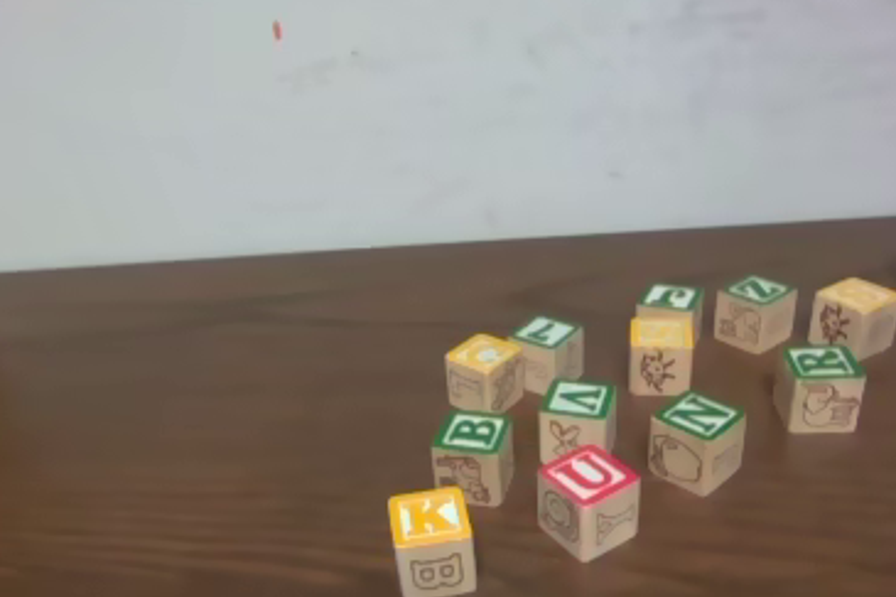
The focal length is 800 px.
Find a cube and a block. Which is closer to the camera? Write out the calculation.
Cube: pixel (821, 379), depth ≈ 35.4 cm
Block: pixel (592, 487), depth ≈ 31.2 cm
Comparison: 31.2 < 35.4
Answer: block
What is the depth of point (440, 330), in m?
0.498
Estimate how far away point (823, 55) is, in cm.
50.4
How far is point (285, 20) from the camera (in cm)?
53.9
